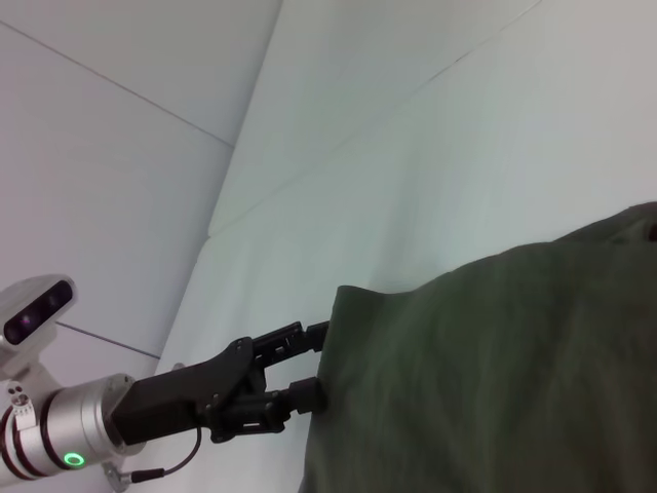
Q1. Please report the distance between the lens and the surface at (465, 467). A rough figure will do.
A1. Around 276 mm.

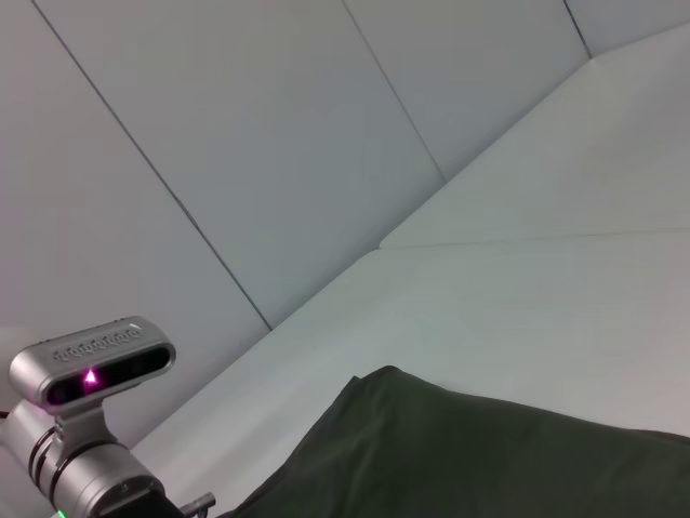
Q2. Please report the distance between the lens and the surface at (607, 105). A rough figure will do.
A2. Around 933 mm.

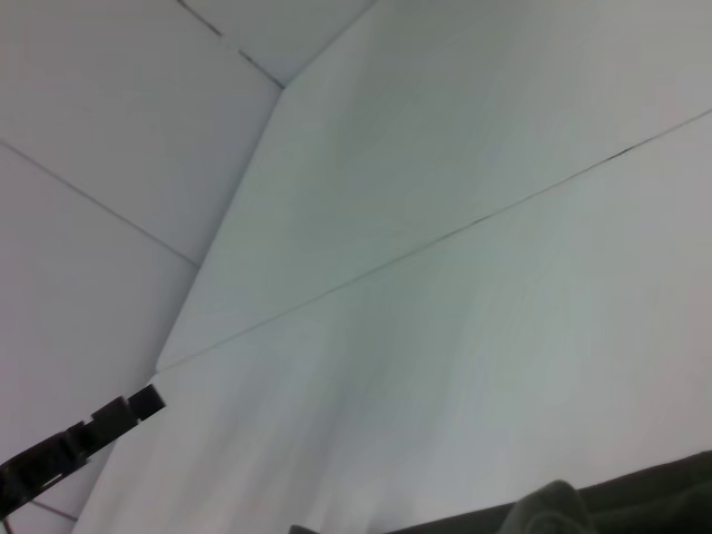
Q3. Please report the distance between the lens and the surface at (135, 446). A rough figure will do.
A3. Around 811 mm.

